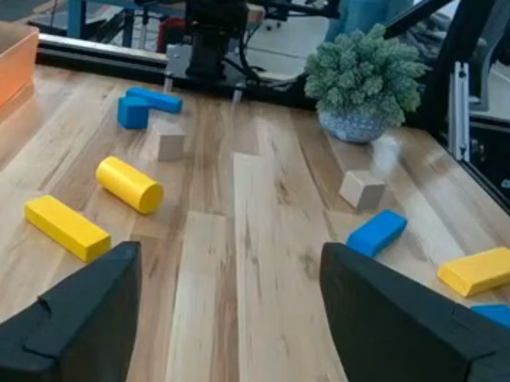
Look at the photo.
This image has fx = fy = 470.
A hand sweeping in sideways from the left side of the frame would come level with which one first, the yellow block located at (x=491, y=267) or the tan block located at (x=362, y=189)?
the tan block
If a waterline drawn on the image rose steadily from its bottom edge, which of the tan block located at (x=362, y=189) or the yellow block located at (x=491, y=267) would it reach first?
the yellow block
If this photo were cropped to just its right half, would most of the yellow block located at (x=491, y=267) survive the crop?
yes
